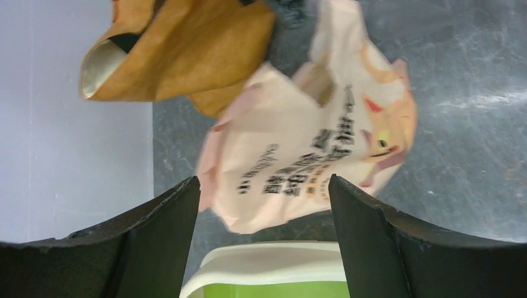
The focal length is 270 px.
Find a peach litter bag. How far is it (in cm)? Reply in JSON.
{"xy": [319, 124], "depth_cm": 23.1}
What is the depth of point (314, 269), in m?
0.330
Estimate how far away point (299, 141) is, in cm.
23.4
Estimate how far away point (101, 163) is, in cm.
56.6
